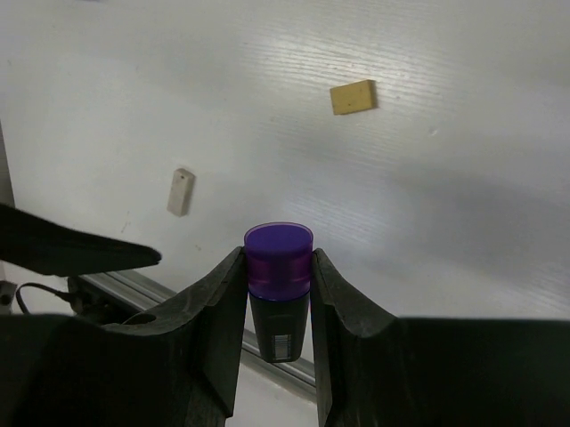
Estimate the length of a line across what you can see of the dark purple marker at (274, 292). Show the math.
Physical span ≈ 1.6 cm
Opposite edges: (249, 292), (308, 292)
Apparent span = 308 - 249 = 59 px
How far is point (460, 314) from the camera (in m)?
0.303
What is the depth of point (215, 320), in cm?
7.4
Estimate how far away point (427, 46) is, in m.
0.253
